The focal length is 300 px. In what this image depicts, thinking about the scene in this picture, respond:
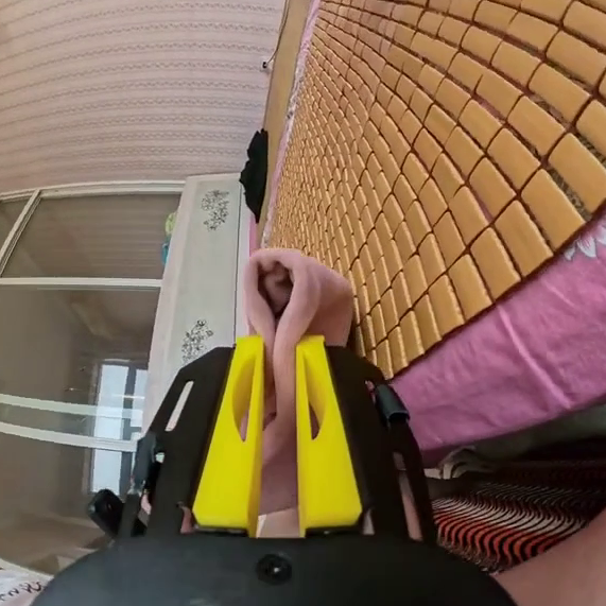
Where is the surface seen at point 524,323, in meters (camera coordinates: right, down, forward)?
(0.137, 0.009, 0.157)

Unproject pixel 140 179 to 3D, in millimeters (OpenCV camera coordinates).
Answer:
(-1319, -1056, 2158)

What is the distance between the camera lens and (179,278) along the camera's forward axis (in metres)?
1.73

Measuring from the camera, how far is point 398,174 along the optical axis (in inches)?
11.61

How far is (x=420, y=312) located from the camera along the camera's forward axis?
25.0 centimetres

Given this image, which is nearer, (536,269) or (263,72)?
(536,269)

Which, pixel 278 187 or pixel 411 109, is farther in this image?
pixel 278 187

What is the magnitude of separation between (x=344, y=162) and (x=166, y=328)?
1421 millimetres

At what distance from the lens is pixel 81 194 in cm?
203.4

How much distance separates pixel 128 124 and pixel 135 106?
157 millimetres

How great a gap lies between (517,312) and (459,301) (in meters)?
0.05

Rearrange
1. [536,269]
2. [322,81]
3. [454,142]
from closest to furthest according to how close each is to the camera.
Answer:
[536,269], [454,142], [322,81]

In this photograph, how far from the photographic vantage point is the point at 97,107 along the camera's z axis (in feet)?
5.17

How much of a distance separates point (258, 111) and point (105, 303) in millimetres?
1669

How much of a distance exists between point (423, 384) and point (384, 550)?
0.733ft

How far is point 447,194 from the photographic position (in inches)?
8.70

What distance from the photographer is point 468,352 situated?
0.20 meters

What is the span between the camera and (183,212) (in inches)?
78.71

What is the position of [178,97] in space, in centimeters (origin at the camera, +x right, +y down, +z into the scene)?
(-81.1, -144.0, 168.9)

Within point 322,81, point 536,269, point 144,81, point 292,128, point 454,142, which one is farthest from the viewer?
point 144,81

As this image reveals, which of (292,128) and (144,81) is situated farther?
(144,81)

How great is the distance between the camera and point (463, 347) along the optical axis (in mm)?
203

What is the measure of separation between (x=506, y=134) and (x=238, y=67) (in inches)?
82.52
